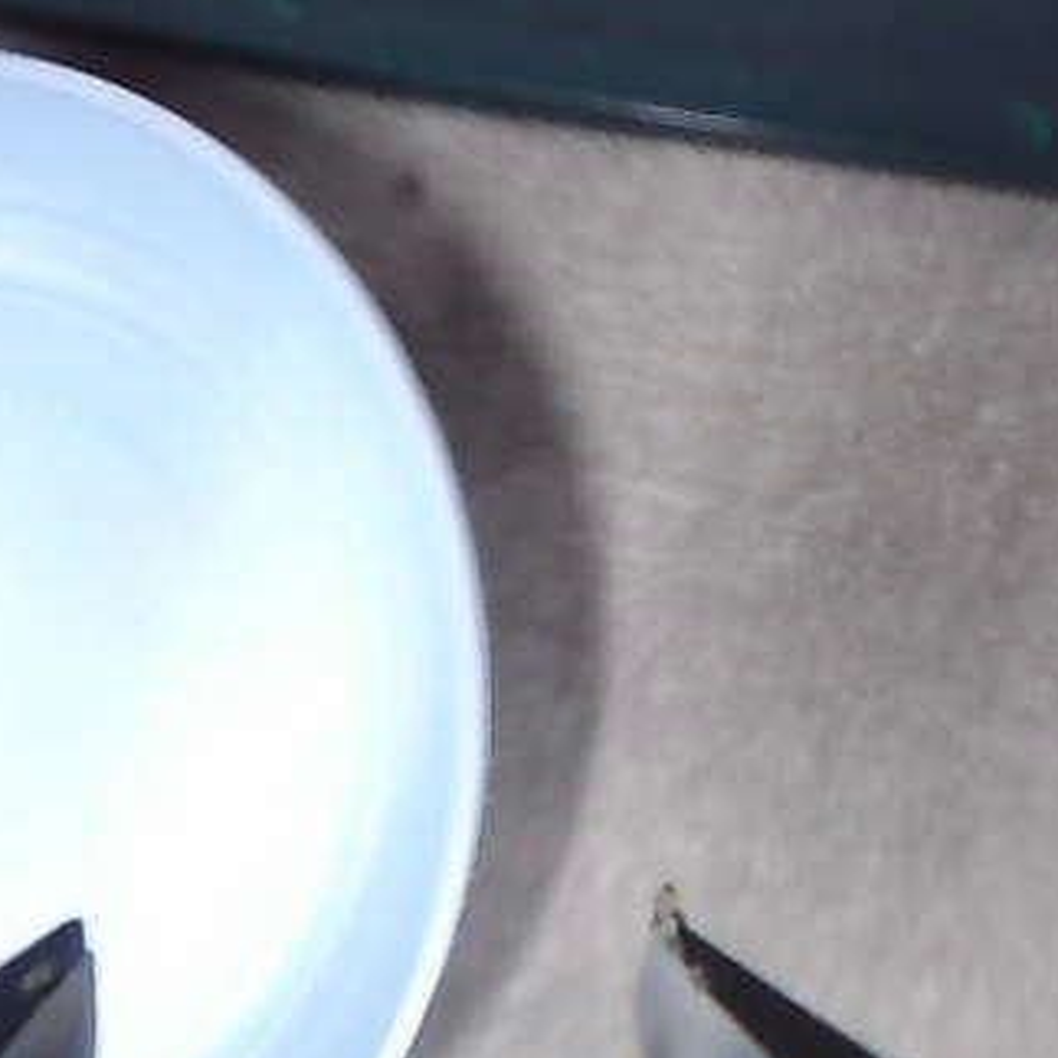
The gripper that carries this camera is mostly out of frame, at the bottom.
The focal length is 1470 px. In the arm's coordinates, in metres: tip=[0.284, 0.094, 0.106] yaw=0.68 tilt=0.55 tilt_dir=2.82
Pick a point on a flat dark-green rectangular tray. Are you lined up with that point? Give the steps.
Flat dark-green rectangular tray: at (607, 8)
Spot straight below the gripper: (579, 931)
Error right in the picture ≈ 0.006 m
Error up in the picture ≈ 0.133 m
Picture right, in the arm's axes = (cos(yaw), sin(yaw)) = (cos(0.68), sin(0.68)) = (0.778, 0.629)
Picture up, in the arm's axes = (-sin(yaw), cos(yaw)) = (-0.629, 0.778)
Move = error right * picture right + error up * picture up = 0.006 * (0.778, 0.629) + 0.133 * (-0.629, 0.778) = (-0.079, 0.107) m
New position = tip + move = (0.284, 0.094) + (-0.079, 0.107) = (0.205, 0.201) m
Length of the move = sqrt((-0.079)^2 + 0.107^2) = 0.133 m
Lined up (within 0.02 m)? 0.133 >= 0.02, so no
